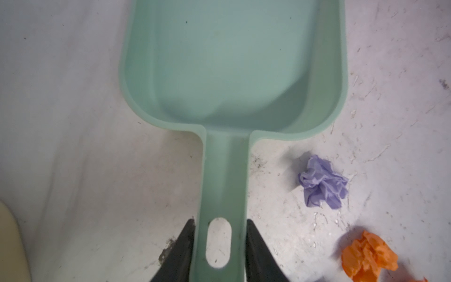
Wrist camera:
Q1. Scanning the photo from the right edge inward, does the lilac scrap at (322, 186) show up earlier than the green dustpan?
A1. yes

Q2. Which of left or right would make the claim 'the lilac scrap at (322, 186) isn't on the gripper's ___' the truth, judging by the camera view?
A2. left

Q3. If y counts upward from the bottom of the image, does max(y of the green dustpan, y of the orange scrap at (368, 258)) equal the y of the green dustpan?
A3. yes

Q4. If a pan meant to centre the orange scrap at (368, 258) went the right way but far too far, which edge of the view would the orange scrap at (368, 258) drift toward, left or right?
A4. left

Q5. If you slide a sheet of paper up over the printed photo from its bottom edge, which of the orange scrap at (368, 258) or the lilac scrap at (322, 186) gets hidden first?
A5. the orange scrap

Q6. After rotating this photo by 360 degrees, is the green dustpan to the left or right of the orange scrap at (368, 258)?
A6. left

